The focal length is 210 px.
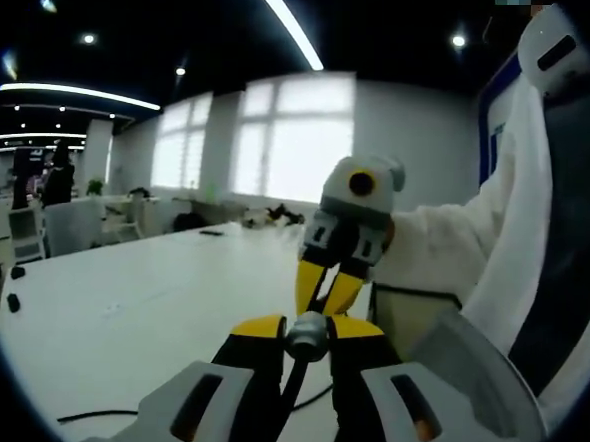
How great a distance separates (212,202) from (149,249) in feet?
6.742

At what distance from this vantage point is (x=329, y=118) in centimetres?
232.2

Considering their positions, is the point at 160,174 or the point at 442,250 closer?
the point at 442,250

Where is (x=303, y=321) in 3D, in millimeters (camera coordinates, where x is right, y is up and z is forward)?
(4, -53, 103)

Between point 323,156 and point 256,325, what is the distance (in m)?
2.485

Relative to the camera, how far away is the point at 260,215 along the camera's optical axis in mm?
1701

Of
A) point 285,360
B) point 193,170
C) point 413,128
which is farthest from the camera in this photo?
point 193,170

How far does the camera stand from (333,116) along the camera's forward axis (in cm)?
230.2

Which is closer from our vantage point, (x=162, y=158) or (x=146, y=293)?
(x=146, y=293)

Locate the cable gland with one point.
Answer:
(307,336)

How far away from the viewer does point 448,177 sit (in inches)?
74.56

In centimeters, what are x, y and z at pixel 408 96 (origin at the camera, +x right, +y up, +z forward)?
(131.8, 147.7, 191.9)

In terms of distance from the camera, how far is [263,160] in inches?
105.66

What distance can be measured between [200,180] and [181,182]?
0.485m

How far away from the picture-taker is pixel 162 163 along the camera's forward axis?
3379 mm

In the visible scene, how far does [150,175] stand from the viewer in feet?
11.578

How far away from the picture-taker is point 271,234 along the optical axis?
5.088 ft

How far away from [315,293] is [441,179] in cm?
245.6
